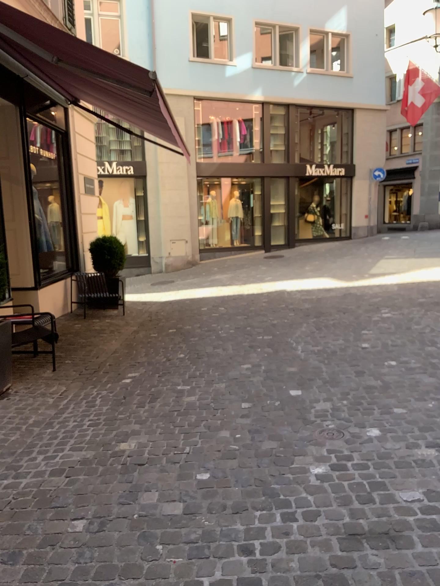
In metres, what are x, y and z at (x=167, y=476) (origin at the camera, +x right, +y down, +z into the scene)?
(-0.28, 0.98, 2.60)

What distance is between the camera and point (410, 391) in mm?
3535

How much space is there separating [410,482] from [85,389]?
281cm

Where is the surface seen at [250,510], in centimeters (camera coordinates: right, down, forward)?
(13, 101, 225)

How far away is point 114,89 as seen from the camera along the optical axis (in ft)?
14.6

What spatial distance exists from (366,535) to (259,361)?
262cm

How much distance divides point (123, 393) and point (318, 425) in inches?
67.5

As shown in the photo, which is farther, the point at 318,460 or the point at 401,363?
the point at 401,363

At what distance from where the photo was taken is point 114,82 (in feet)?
14.3

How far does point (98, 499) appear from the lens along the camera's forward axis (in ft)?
8.00

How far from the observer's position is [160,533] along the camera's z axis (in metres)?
2.12

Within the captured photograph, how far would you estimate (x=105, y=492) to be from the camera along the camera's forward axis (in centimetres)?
250

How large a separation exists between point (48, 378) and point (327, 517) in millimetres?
3279

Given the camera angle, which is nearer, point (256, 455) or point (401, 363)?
point (256, 455)

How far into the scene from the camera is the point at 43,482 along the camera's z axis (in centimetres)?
266

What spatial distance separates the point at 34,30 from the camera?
384 centimetres

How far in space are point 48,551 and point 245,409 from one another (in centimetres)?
168

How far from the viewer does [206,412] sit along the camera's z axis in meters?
3.47

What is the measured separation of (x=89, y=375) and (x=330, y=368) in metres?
2.23

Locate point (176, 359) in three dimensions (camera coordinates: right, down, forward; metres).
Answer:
(-0.45, 0.69, 4.94)
